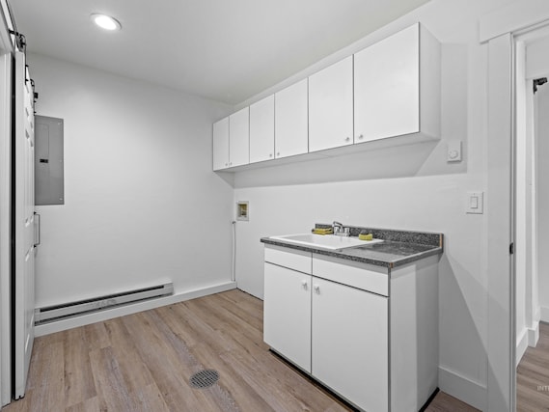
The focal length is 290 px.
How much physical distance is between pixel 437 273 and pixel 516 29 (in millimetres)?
1405

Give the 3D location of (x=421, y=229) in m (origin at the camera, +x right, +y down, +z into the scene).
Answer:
(0.97, 0.15, 1.88)

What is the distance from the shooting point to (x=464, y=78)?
1685 millimetres

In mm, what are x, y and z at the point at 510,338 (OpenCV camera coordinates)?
(1283, 716, 1528)

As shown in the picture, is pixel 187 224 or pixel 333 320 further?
pixel 187 224

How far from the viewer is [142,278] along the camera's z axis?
3154 mm

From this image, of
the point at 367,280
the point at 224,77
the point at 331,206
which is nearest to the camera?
the point at 367,280

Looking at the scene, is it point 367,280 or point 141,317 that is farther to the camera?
point 141,317

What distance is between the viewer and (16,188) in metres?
1.69

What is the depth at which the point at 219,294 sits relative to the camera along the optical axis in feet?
11.7

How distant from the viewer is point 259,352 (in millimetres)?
2197

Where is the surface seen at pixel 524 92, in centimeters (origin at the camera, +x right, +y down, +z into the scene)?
(184, -84, 207)

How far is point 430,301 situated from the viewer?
172cm

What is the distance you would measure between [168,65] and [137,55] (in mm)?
269

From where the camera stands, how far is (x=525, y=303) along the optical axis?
225 cm

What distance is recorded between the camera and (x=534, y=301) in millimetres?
2374

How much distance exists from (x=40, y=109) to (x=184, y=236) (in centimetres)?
179

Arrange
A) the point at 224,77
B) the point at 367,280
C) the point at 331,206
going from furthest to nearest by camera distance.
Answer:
1. the point at 224,77
2. the point at 331,206
3. the point at 367,280

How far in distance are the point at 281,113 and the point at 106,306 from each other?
8.19 feet

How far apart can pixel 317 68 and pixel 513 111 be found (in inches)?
64.9

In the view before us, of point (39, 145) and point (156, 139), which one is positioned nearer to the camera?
point (39, 145)

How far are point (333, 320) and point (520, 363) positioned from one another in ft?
4.85

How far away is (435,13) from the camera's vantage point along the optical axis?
70.6 inches
